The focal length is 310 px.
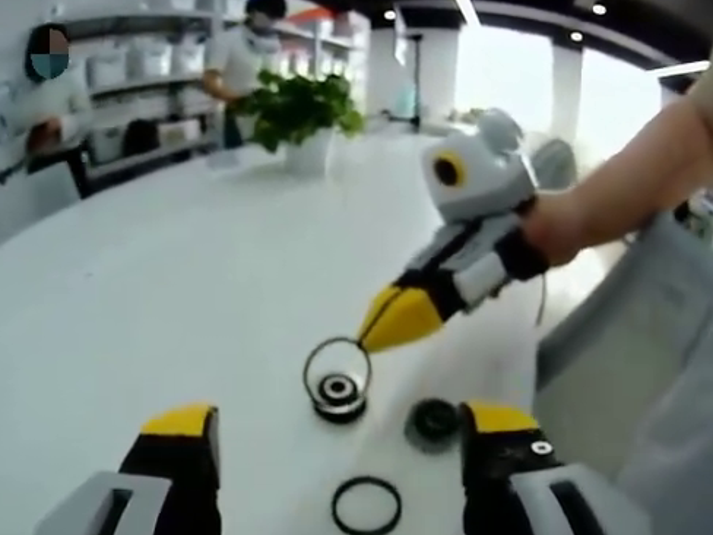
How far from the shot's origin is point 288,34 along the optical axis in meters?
2.492

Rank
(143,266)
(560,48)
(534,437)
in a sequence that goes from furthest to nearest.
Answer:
(560,48) > (143,266) > (534,437)

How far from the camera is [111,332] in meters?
0.265

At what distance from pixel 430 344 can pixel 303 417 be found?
0.464 ft

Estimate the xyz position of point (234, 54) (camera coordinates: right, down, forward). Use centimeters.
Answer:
(-59.1, -107.2, 120.9)

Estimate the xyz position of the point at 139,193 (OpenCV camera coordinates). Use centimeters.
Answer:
(-61.2, -21.1, 71.0)

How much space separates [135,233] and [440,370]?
1.861ft

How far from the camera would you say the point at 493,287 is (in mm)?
179

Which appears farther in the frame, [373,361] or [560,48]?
[560,48]

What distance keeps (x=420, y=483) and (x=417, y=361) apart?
0.384ft

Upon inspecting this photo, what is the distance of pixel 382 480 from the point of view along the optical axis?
173 mm

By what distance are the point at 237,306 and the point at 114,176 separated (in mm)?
2309

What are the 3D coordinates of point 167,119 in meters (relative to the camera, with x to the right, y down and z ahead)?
(-1.611, -1.290, 2.104)

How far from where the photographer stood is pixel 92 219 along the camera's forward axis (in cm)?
55.1

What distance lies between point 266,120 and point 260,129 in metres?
0.029

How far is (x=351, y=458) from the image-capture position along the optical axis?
0.623ft

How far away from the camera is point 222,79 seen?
1269mm

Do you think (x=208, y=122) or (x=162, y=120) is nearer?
(x=162, y=120)

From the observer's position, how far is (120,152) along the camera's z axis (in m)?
1.596

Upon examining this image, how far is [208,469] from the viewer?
0.072 metres

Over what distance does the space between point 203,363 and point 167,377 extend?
0.039 m

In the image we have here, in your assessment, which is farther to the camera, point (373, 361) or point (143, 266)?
point (143, 266)

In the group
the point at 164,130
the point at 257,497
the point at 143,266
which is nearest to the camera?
the point at 257,497
